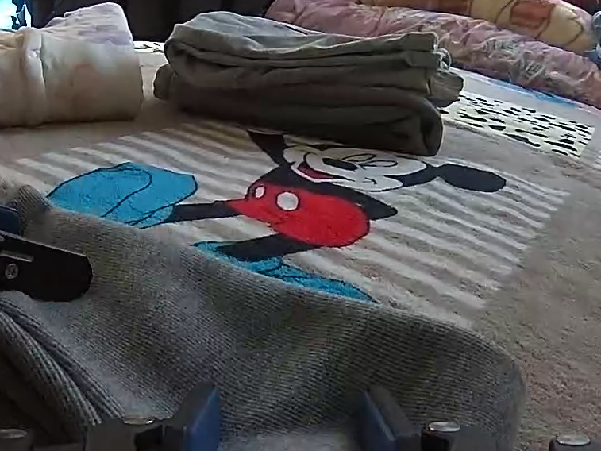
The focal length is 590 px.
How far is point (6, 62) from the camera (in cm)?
42.4
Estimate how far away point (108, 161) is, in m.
0.37
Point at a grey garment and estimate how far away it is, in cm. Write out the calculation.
Location: (284, 77)
Endpoints: (166, 58), (456, 98)
Apparent span = sqrt((456 - 166)^2 + (98 - 58)^2) = 293 px
Physical span ≈ 25.1 cm
Depth = focal length * physical span / apparent span = 590 * 25.1 / 293 = 50.5 cm
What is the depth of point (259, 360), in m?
0.15
